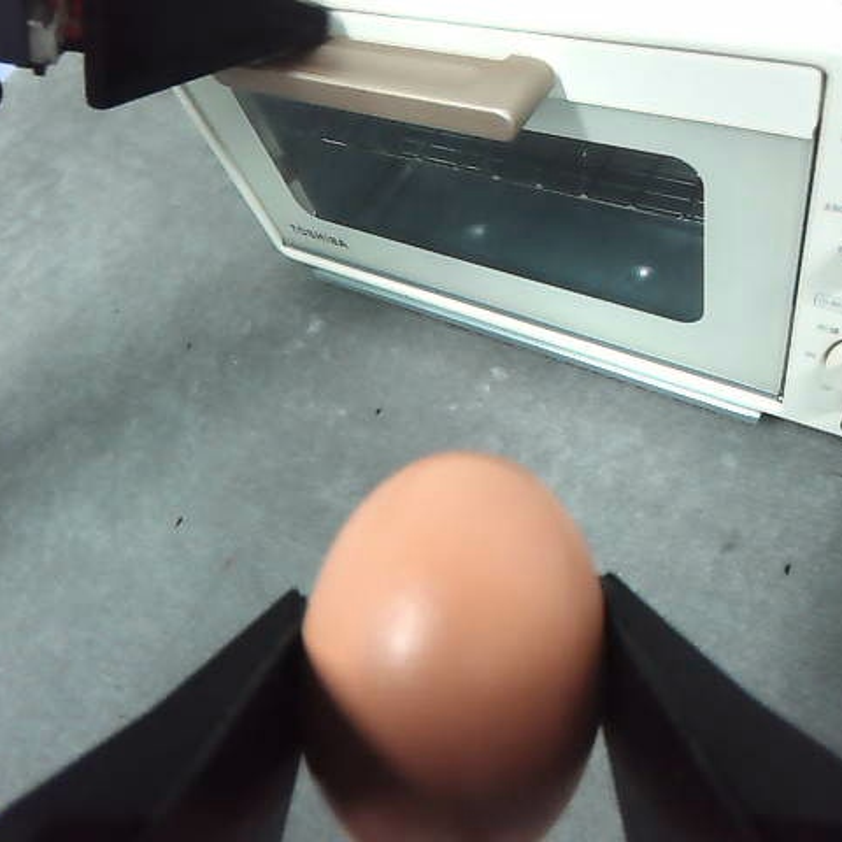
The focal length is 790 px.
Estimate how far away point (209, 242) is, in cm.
54.3
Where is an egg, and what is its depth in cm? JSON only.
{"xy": [451, 639], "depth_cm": 9.3}
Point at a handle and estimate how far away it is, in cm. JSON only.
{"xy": [399, 83], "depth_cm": 26.6}
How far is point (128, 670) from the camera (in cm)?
38.9
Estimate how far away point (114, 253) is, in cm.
56.4
